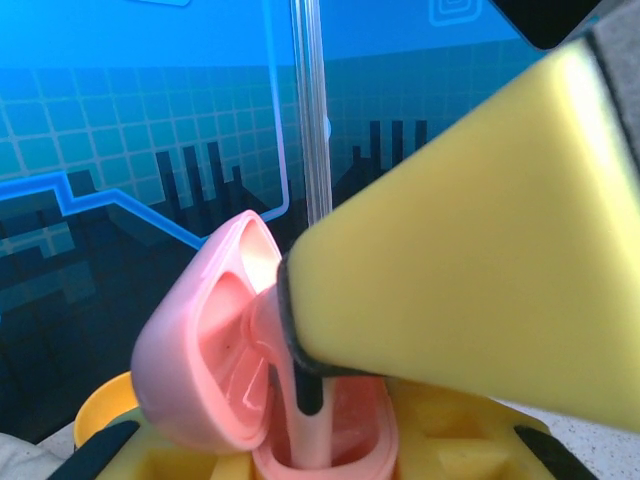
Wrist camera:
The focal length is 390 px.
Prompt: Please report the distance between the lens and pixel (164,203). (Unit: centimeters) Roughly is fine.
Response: 54 centimeters

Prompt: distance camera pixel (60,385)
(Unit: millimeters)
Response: 466 millimeters

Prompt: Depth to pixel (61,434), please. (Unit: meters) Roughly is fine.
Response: 0.46 meters

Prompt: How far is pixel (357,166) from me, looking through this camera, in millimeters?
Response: 736 millimeters

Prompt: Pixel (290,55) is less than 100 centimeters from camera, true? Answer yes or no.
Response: yes

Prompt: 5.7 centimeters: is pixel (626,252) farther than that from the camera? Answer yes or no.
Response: no

